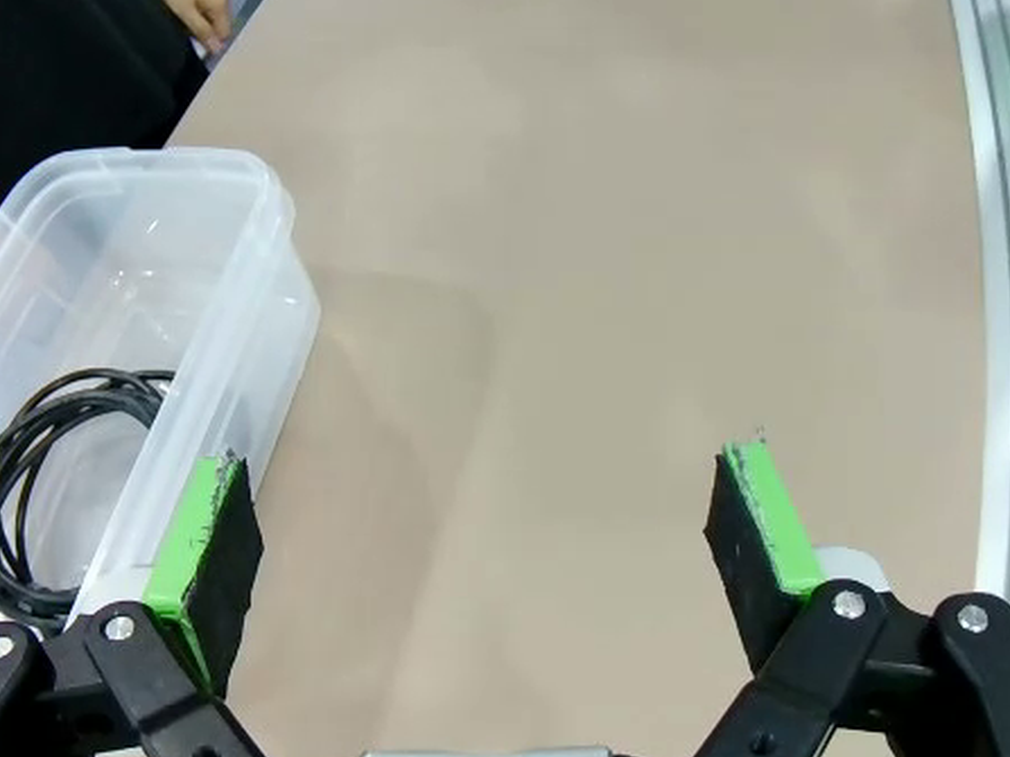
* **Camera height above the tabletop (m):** 0.38
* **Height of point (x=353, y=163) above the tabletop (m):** 0.00
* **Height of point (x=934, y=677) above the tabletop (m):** 0.28
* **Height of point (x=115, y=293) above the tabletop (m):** 0.02
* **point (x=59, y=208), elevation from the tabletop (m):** 0.09
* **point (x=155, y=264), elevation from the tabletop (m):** 0.03
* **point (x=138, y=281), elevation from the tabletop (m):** 0.02
